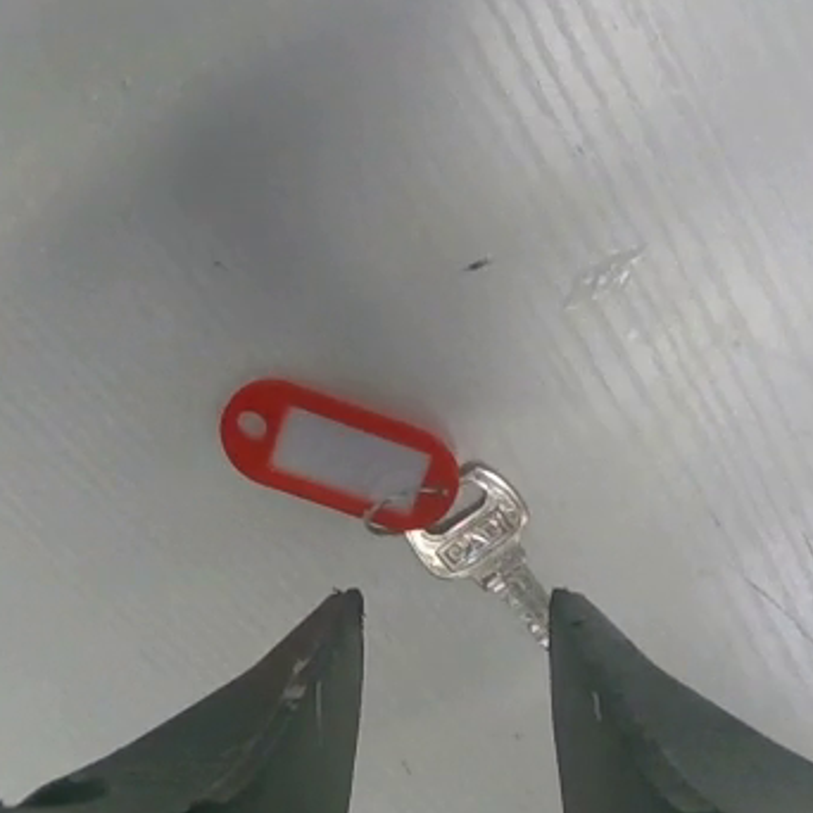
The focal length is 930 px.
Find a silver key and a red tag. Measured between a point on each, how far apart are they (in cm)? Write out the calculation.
Silver key: pixel (476, 547), depth: about 19.7 cm
Red tag: pixel (319, 448), depth: about 18.4 cm
Gap in the image plane: about 3.7 cm
Depth gap = 19.7 - 18.4 = 1.3 cm
Total distance = sqrt(gap in the image plane^2 + depth gap^2) = sqrt(3.7^2 + 1.3^2) = 3.9 cm
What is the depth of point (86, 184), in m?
0.162
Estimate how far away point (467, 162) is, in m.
0.164
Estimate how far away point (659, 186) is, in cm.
16.7
